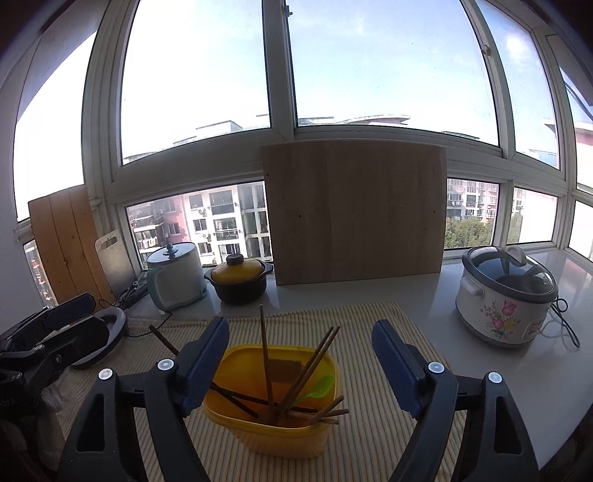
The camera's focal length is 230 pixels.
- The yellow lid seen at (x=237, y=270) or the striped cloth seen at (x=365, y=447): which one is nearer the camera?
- The striped cloth, it seems.
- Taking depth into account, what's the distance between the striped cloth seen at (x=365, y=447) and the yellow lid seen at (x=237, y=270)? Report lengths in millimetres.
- Estimated: 505 mm.
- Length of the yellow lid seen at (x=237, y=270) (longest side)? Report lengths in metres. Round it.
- Maybe 0.14 m.
